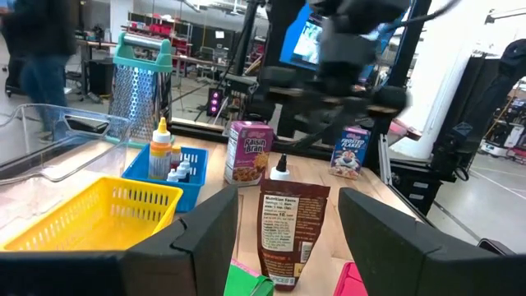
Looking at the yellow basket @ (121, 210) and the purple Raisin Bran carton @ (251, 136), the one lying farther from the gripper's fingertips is the purple Raisin Bran carton.
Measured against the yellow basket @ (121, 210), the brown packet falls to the right in the image.
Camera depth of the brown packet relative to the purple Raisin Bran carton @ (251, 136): closer.
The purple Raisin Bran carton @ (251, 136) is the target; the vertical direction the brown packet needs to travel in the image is up.
